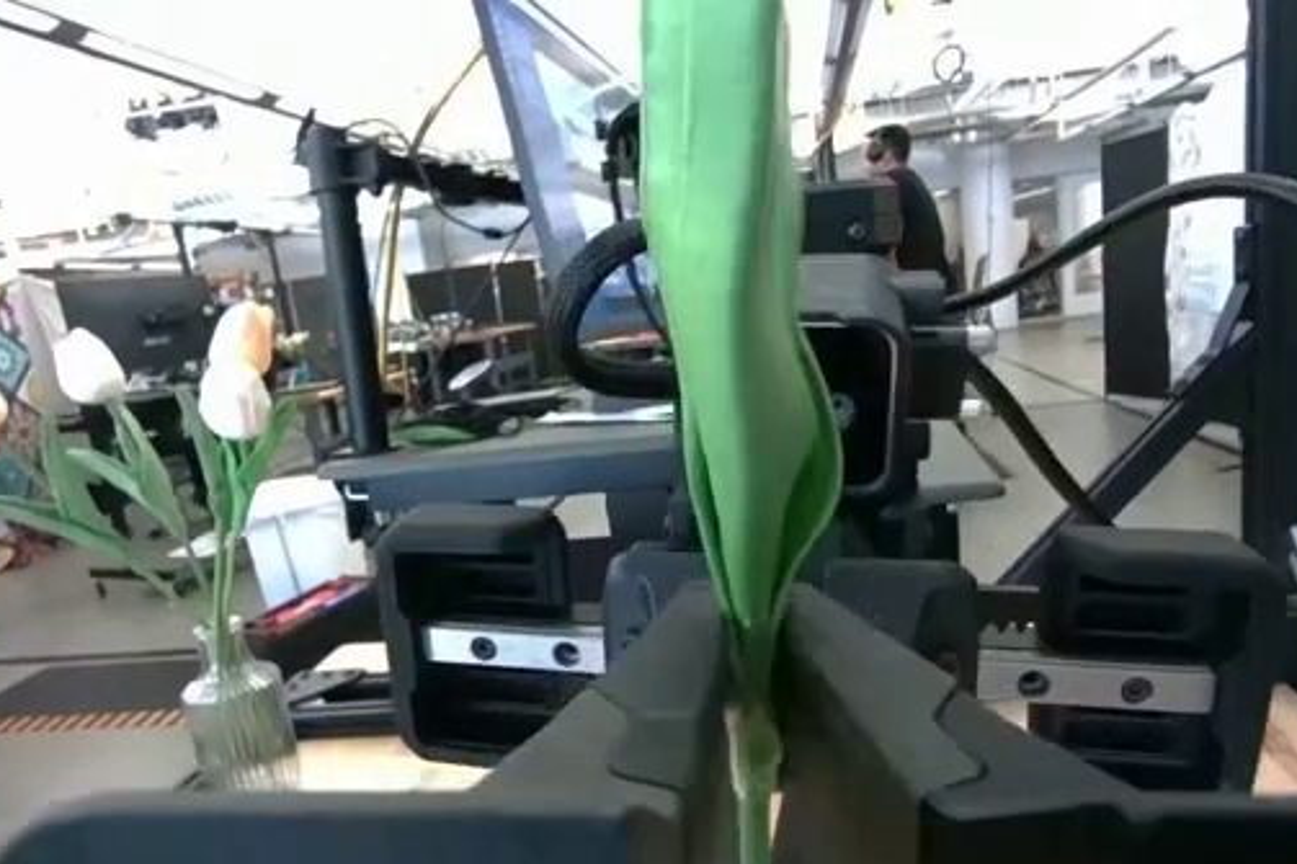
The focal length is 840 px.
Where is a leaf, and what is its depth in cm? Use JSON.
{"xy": [161, 501], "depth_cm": 53.9}
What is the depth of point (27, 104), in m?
4.486
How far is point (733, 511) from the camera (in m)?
0.094
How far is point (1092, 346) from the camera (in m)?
5.158
